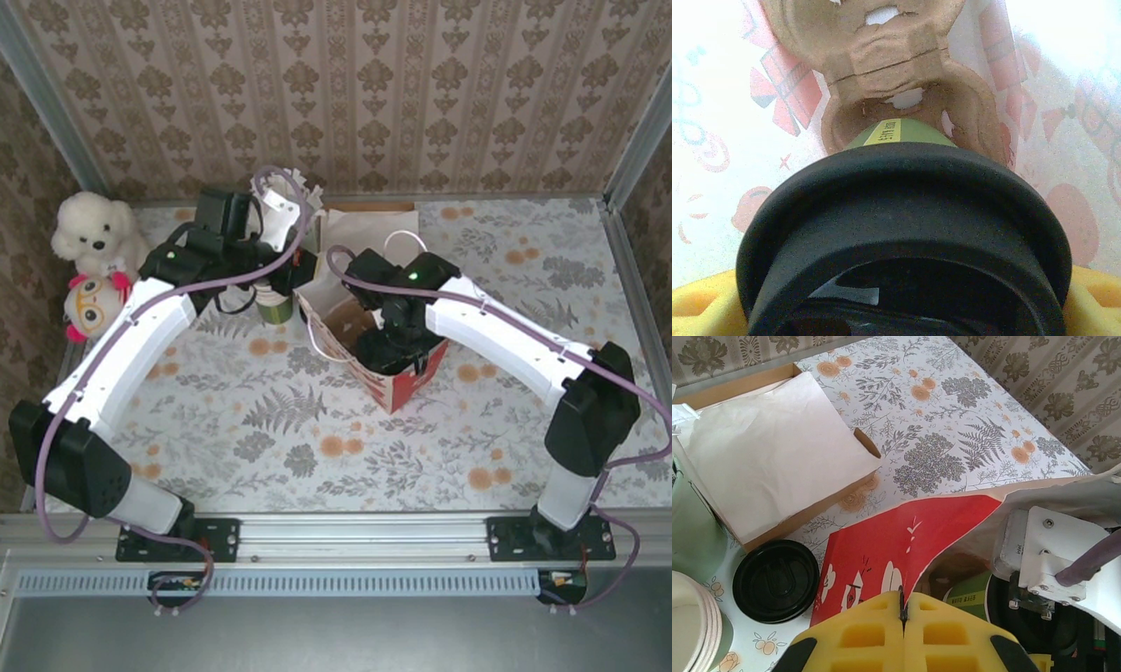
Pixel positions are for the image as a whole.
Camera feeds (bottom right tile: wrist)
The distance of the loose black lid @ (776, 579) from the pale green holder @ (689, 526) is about 4 inches.
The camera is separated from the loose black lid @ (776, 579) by 12 inches.
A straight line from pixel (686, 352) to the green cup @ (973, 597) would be 20 inches long.
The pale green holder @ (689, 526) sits 9 inches from the camera.
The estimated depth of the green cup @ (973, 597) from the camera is 10 inches.
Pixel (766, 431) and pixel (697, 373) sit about 7 inches from each other.
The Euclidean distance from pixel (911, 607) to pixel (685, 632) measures 7 inches.
